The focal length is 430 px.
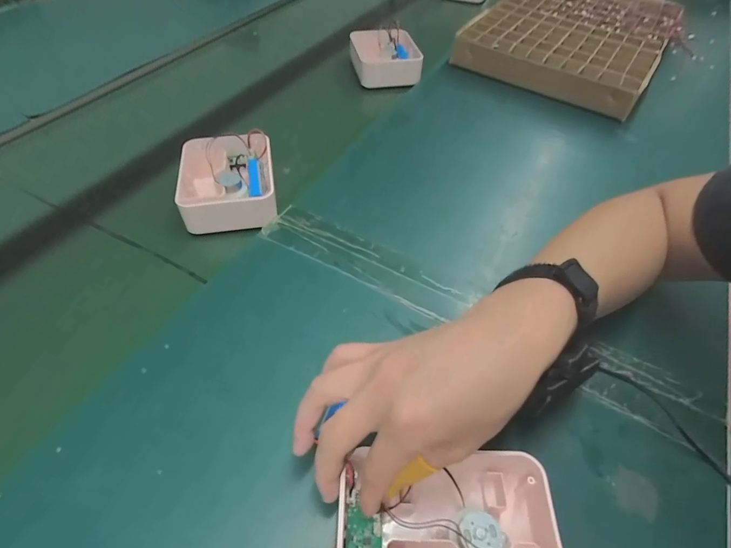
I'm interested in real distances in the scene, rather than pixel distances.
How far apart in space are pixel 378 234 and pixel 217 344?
19.2 cm

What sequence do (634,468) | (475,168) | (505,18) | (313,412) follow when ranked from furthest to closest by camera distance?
(505,18) > (475,168) > (634,468) > (313,412)

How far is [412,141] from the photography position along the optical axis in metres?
0.570

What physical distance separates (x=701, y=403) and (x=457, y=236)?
0.250 m

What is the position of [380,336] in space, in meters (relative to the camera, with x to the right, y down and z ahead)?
(0.013, 0.055, 0.379)

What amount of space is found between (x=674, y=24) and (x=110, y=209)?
2.987 ft

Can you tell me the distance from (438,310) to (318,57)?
1.461 feet

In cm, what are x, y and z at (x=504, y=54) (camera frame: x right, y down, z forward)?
(20.6, -32.6, 63.9)

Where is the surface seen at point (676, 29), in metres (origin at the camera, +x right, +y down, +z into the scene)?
(0.518, -0.406, 0.718)

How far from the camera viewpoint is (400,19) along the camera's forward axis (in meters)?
1.033

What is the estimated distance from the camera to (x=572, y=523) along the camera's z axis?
0.296 meters

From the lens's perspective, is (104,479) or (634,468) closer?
(104,479)

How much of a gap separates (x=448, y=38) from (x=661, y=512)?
3.388ft

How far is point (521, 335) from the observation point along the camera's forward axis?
0.833 ft

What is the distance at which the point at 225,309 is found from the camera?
0.387 metres

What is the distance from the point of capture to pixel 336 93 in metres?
0.615

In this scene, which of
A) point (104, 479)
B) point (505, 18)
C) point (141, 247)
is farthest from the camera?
point (505, 18)

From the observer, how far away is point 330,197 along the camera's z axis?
0.501 metres

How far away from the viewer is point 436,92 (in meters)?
0.662

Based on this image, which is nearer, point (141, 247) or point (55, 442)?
point (55, 442)

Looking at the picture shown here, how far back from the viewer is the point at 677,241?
0.335 meters

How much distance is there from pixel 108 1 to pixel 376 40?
651mm

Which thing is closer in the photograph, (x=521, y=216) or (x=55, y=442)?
(x=55, y=442)
